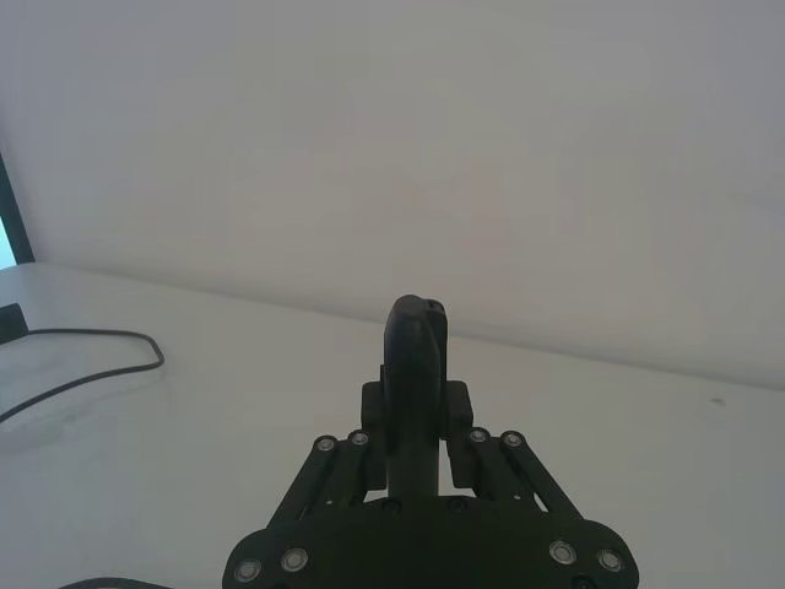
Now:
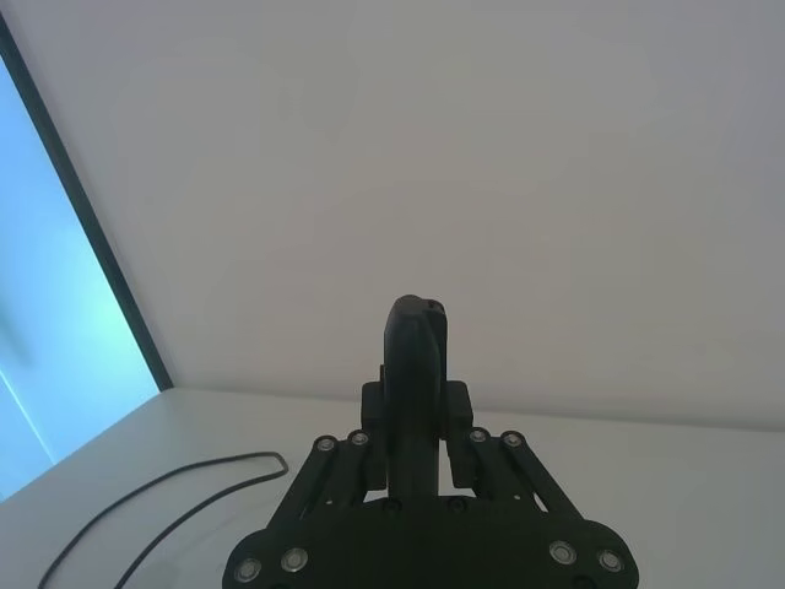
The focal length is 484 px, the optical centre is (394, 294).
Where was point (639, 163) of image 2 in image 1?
[547, 103]
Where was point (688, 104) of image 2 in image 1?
[597, 57]
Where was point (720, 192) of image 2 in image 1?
[606, 144]
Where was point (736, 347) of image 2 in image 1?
[590, 287]
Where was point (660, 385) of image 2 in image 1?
[524, 314]
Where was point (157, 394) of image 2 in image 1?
[12, 266]
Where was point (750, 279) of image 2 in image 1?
[612, 227]
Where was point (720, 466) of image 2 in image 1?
[557, 380]
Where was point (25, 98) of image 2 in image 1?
out of view
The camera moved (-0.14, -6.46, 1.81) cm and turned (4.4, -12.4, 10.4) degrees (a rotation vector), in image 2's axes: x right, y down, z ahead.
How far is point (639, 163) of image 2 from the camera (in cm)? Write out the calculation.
Match in image 1: (547, 103)
Lens distortion: small
Without the rotation = (547, 103) rotated by (-4.4, 12.4, -10.4) degrees = (628, 94)
Disparity in y = 94 - 163 = -69 px
Pixels from centre = 94 - 294 = -200 px
Depth = (focal length × move down - pixels from centre × move ahead) / disparity = (484 × (-6.46) - (-200) × 1.81) / (-69) = (-3126.64 - (-362)) / (-69) = -2764.64 / (-69) = 40.1 cm
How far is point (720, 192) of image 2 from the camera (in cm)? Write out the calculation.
Match in image 1: (606, 144)
Lens distortion: small
Without the rotation = (606, 144) rotated by (-4.4, 12.4, -10.4) degrees = (706, 119)
Disparity in y = 119 - 192 = -73 px
Pixels from centre = 119 - 294 = -175 px
Depth = (focal length × move down - pixels from centre × move ahead) / disparity = (484 × (-6.46) - (-175) × 1.81) / (-73) = (-3126.64 - (-316.75)) / (-73) = -2809.89 / (-73) = 38.5 cm
